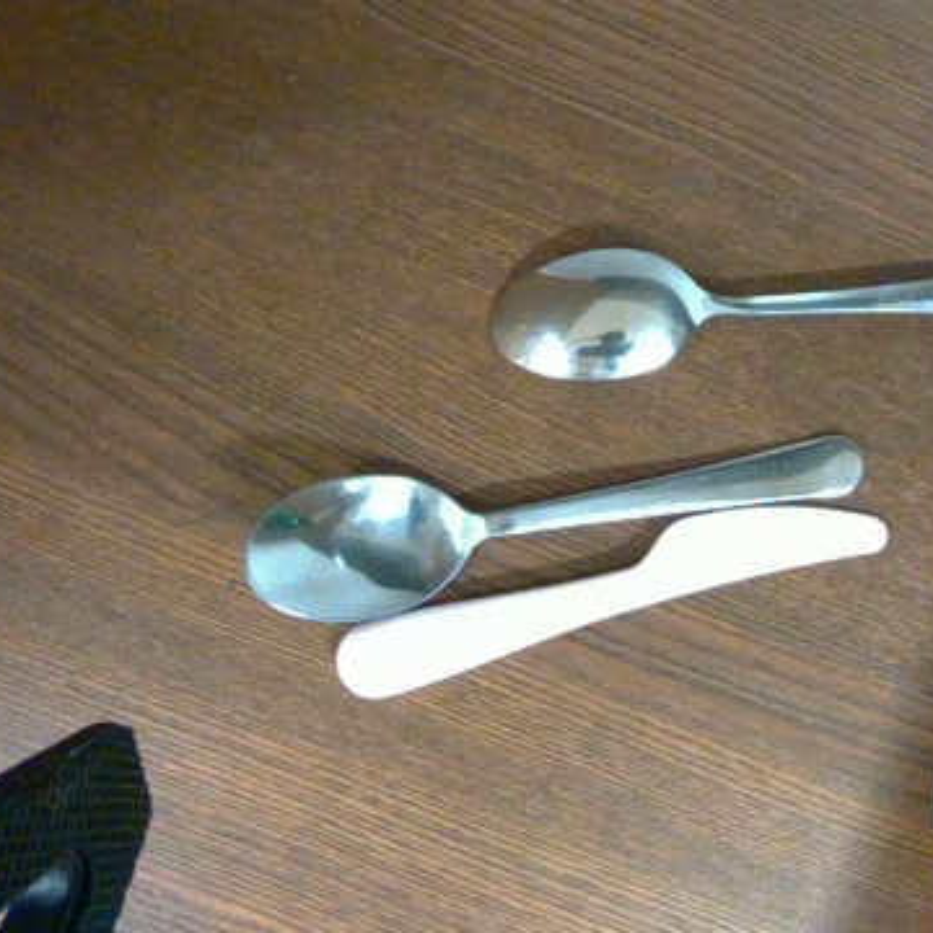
Please report the left/right offset of the spoon at 594,320 from the gripper. [millimetres] Count left as positive.
Answer: -14
Please report the left/right offset of the white knife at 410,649 from the gripper. [millimetres] Count left as positive.
Answer: 41
Tool tip moves 100 millimetres along its heading. Still short of the white knife afterwards? (yes/no)
Answer: Yes
